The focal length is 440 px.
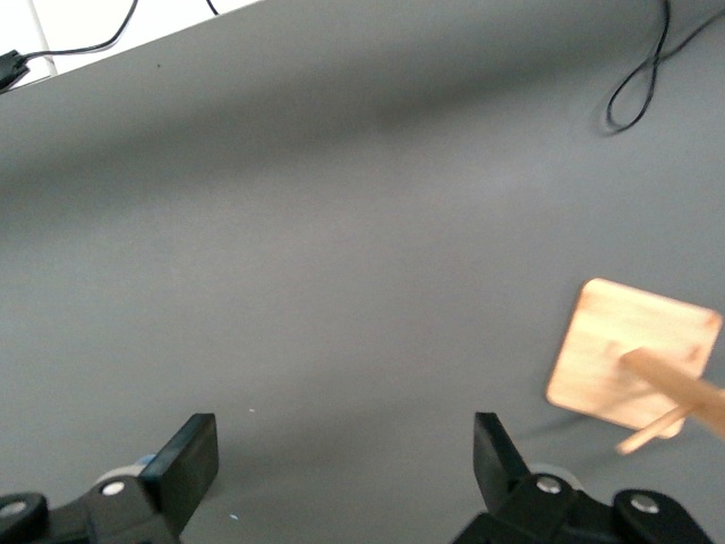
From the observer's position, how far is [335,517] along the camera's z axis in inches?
23.45

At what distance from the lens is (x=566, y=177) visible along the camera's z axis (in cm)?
51.8

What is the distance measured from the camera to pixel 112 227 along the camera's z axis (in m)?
0.586

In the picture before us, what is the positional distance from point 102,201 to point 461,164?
47.4 cm

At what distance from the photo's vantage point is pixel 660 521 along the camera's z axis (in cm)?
9.0

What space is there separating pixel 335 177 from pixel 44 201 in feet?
1.327

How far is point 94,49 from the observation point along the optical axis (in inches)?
23.72

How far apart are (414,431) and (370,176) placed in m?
0.332

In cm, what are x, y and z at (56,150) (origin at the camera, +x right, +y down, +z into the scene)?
(-41.6, -16.6, 58.4)

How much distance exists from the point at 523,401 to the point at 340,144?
39.6 centimetres

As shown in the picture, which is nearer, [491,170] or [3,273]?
[491,170]

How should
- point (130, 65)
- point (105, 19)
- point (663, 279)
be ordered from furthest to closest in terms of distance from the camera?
point (105, 19) → point (130, 65) → point (663, 279)

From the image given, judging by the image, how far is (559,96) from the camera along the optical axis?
51.0 centimetres

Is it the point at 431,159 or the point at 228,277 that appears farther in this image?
the point at 228,277

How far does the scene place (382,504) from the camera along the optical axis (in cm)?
58.7

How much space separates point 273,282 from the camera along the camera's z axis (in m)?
0.570

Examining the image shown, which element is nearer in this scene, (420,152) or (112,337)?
(420,152)

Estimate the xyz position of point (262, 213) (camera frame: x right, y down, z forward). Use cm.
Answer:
(-13.2, -7.7, 56.2)

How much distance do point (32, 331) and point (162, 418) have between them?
0.736 feet

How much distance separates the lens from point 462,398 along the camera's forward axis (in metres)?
0.560

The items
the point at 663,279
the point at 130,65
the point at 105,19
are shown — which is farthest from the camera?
the point at 105,19

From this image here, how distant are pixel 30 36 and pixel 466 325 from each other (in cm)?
72.0

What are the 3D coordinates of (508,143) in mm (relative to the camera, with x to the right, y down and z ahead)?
(170, -155, 521)
